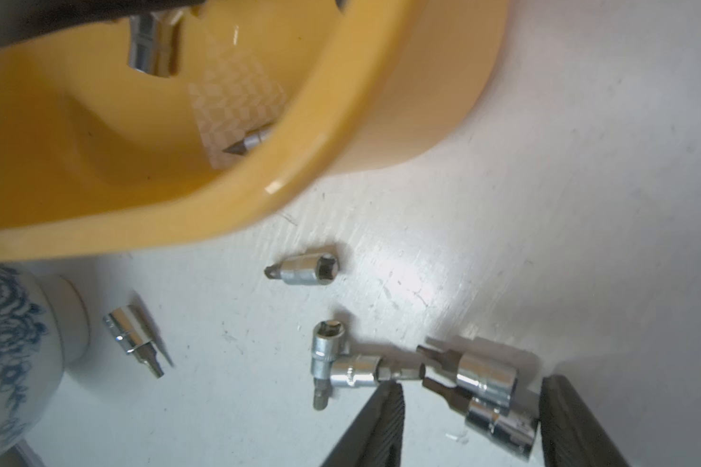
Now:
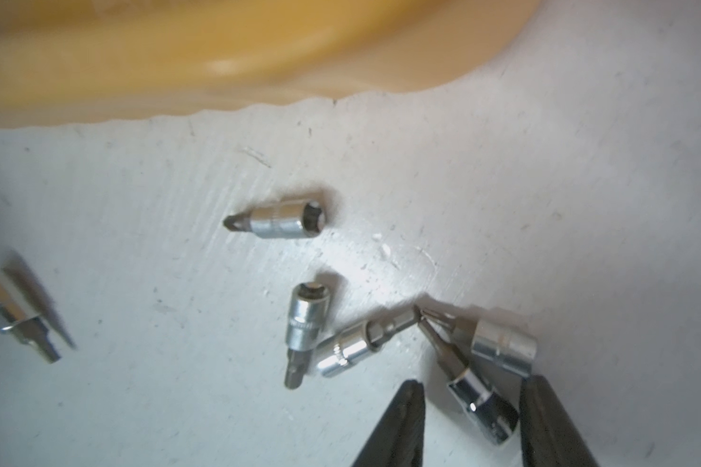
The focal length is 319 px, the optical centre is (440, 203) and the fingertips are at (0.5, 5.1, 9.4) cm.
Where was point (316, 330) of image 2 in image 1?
[333, 362]
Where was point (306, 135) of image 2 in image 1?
[321, 199]
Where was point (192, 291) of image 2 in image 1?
[247, 325]
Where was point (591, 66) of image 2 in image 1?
[548, 125]
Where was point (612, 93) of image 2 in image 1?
[570, 149]
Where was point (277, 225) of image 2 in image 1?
[298, 275]
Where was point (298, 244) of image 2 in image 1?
[319, 288]
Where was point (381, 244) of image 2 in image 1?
[382, 288]
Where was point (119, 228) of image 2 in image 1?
[198, 274]
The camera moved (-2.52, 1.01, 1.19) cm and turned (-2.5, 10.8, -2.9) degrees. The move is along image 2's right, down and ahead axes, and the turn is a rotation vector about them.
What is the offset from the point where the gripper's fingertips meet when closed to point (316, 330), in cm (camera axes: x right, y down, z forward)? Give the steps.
Match in image 1: (333, 362)
Lens distortion: small
Without the rotation = (333, 362) rotated by (2.5, -10.8, 2.9) degrees = (255, 351)
Parallax in x = 255 - 316 = -61 px
Pixels from centre = 255 - 440 = -185 px
Depth = (focal length * move right - pixels from centre * move ahead) / parallax = (319 * (-2.52) - (-185) * 1.19) / (-61) = (-803.88 - (-220.15)) / (-61) = -583.73 / (-61) = 9.6 cm
Right of the camera ~ -3.8 cm
Down from the camera ~ 3.6 cm
Offset = (right, down, depth) - fingertips = (-3.8, 3.6, 9.6) - (0.5, 5.1, 9.4) = (-4.3, -1.5, 0.2) cm
Between the fingers? maybe
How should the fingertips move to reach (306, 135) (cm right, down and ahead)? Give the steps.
Match in image 1: (321, 199)
Lens distortion: small
Without the rotation = (321, 199) rotated by (2.5, -10.8, 2.9) degrees = (247, 176)
Parallax in x = 247 - 306 = -59 px
Pixels from centre = 247 - 440 = -193 px
Depth = (focal length * move right - pixels from centre * move ahead) / parallax = (319 * (-2.52) - (-193) * 1.19) / (-59) = (-803.88 - (-229.67)) / (-59) = -574.21 / (-59) = 9.7 cm
Right of the camera = (x - centre x) * depth / focal length = (306 - 440) * 9.7 / 319 = -4.1 cm
Down from the camera = (y - centre y) * depth / focal length = (135 - 203) * 9.7 / 319 = -2.1 cm
Offset = (right, down, depth) - fingertips = (-4.1, -2.1, 9.7) - (0.5, 5.1, 9.4) = (-4.6, -7.2, 0.3) cm
Between the fingers? no
